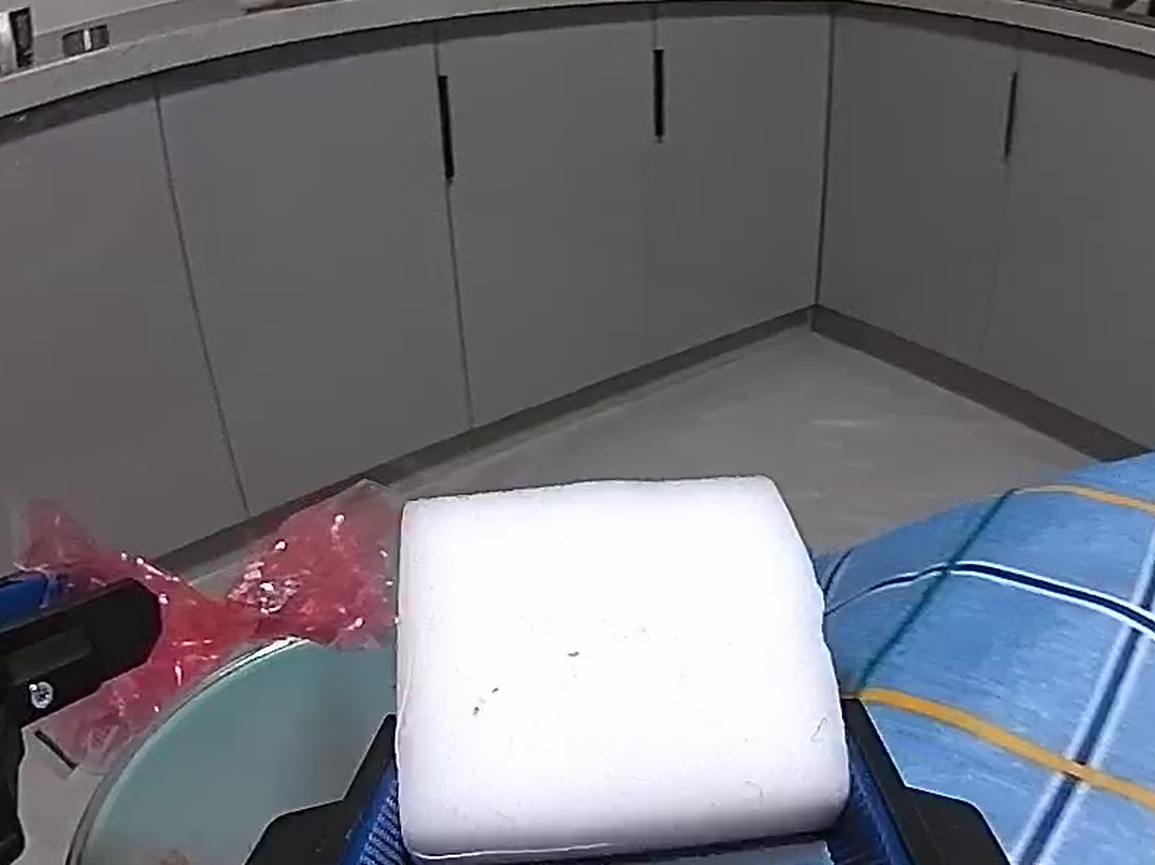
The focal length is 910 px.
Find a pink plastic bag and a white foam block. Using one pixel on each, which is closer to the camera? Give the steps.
Pink plastic bag: at (318, 580), depth: about 23.2 cm
White foam block: at (612, 661), depth: about 11.1 cm
Compare the depths: 11.1 < 23.2
Closer: white foam block
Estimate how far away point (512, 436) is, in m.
1.57
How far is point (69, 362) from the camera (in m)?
0.99
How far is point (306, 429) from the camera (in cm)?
127.4
